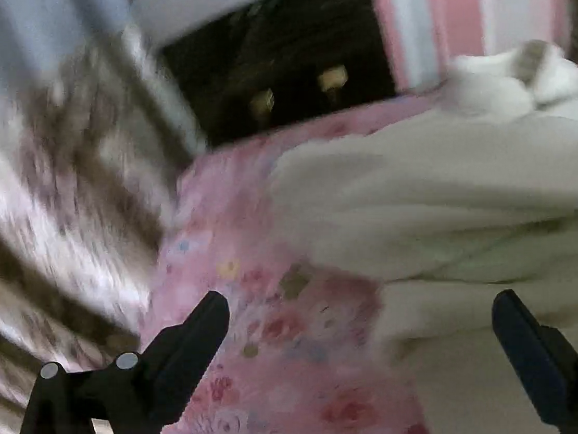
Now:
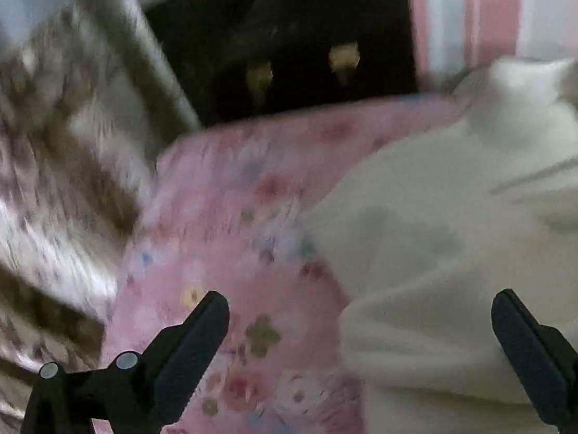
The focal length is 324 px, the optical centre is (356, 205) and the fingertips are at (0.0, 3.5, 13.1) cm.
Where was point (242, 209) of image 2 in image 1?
[265, 197]
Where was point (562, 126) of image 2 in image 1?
[512, 97]
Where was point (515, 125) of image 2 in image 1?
[477, 104]
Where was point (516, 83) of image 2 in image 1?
[473, 72]
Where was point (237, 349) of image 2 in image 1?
[273, 297]
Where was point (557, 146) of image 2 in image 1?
[511, 112]
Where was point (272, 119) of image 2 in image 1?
[280, 129]
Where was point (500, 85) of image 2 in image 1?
[459, 76]
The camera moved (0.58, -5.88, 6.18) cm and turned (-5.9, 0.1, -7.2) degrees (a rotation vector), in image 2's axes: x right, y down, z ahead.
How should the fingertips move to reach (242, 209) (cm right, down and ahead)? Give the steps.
Match in image 1: (265, 197)
Lens distortion: small
With the camera's turn undone = (265, 197) rotated by (5.9, -0.1, 7.2) degrees = (267, 152)
Disparity in y = 152 - 209 = -57 px
Pixels from centre = 152 - 205 = -53 px
Depth = (focal length * move down - pixels from centre * move ahead) / disparity = (324 * (-5.88) - (-53) * 6.18) / (-57) = (-1905.12 - (-327.54)) / (-57) = -1577.58 / (-57) = 27.7 cm
Right of the camera ≈ -10.2 cm
Down from the camera ≈ 0.3 cm
Offset = (right, down, depth) - fingertips = (-10.2, 0.3, 27.7) - (0.0, 3.5, 13.1) = (-10.2, -3.2, 14.6) cm
Would the fingertips close on that exact spot? no
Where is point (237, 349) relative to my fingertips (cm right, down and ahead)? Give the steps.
Match in image 1: (273, 297)
Lens distortion: too large to triangulate
Depth ≈ 19.6 cm
Right of the camera ≈ -8.2 cm
Down from the camera ≈ 10.0 cm
Offset = (right, down, depth) - fingertips = (-8.2, 10.0, 19.6) - (0.0, 3.5, 13.1) = (-8.2, 6.5, 6.5) cm
Would the fingertips close on that exact spot? no
